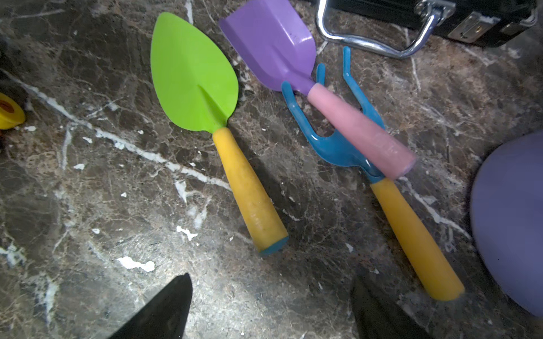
Which side edge, right or left, could the black case at (391, 11) reach with the shorter sideways trip?
Answer:
right
If the pink handle at (393, 158) slid straight away from the gripper, which way would it move across this image, right or left?
Answer:
right
Sweeping right in the camera image, does the gripper travel away from or toward the pink handle at (393, 158)?
Answer:
toward
